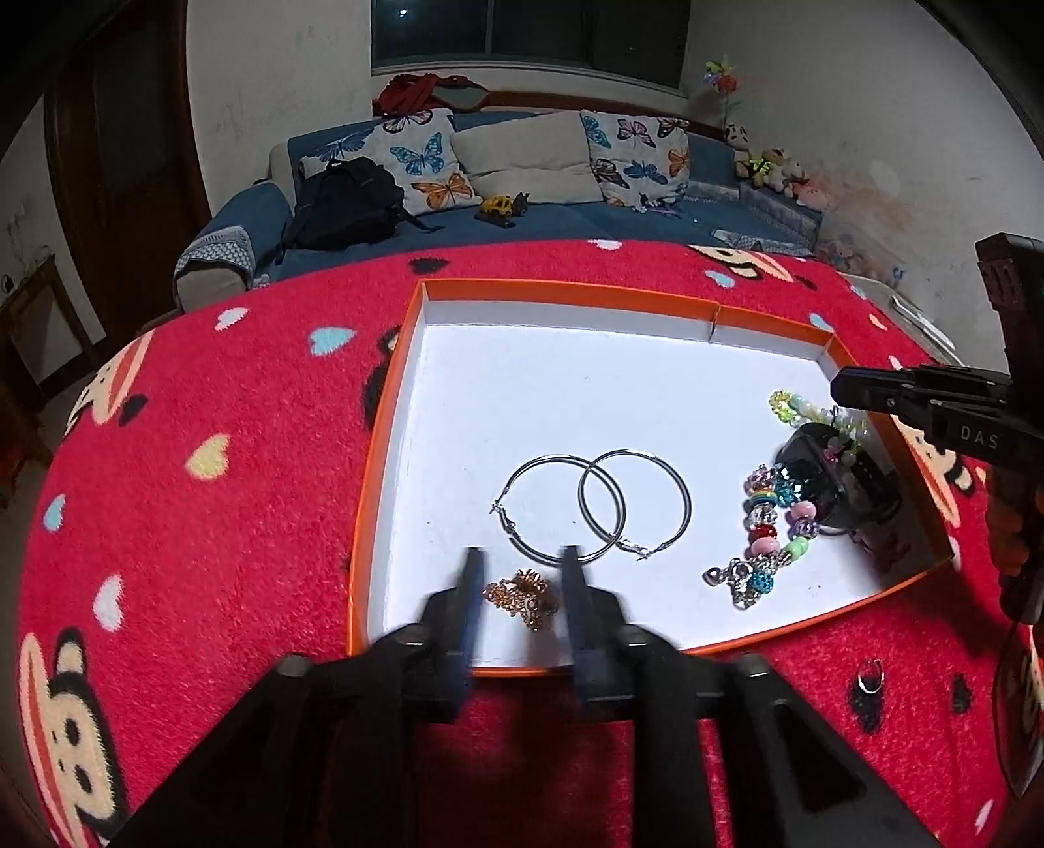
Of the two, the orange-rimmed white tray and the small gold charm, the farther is the orange-rimmed white tray.
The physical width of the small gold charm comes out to 2.3 cm.
